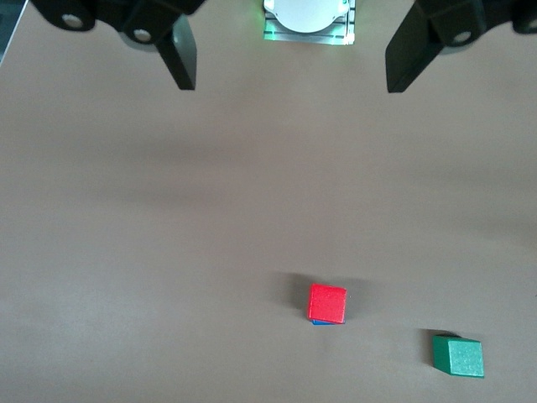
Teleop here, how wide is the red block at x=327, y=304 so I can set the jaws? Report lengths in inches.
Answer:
2.1
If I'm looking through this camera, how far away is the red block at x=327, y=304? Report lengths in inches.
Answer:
18.3
